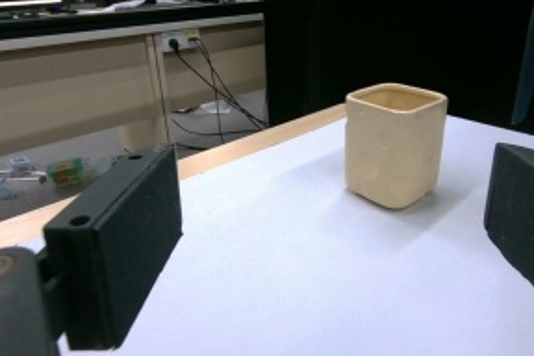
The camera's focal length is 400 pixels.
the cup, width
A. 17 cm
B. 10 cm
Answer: B. 10 cm
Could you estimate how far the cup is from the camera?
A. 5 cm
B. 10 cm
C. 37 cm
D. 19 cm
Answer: C. 37 cm
